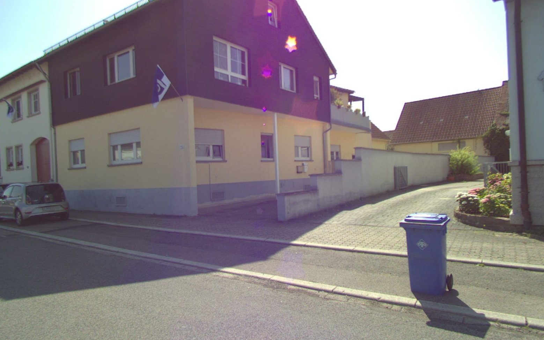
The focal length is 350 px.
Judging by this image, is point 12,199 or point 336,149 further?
point 336,149

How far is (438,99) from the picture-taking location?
4512 centimetres

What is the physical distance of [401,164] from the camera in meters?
19.4

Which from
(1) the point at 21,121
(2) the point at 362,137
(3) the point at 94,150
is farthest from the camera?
(2) the point at 362,137

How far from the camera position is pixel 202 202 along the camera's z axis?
46.7ft

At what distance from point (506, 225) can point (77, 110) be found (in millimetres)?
16511

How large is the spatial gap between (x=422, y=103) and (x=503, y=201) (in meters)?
42.3

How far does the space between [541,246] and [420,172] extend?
55.4ft

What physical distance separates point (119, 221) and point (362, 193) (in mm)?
9436

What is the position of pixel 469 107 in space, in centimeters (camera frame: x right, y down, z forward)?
(2285, -701, 4149)

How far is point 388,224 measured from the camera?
28.7 ft

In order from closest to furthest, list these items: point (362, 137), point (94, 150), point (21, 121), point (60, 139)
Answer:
1. point (94, 150)
2. point (60, 139)
3. point (21, 121)
4. point (362, 137)

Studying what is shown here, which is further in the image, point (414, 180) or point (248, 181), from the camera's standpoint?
point (414, 180)

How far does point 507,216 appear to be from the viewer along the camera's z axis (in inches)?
303

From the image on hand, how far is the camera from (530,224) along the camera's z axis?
7.05 metres

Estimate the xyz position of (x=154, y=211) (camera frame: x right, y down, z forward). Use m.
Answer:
(-4.43, 1.51, 12.89)

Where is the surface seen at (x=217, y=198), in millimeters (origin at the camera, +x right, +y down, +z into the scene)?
(-2328, 1201, 14835)

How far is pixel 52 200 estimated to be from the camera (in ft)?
39.9

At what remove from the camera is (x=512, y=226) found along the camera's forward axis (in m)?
7.13

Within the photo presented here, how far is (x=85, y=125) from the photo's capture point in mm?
15542

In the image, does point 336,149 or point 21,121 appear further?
point 336,149

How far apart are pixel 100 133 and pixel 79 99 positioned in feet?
7.12

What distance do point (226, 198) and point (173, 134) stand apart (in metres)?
4.01
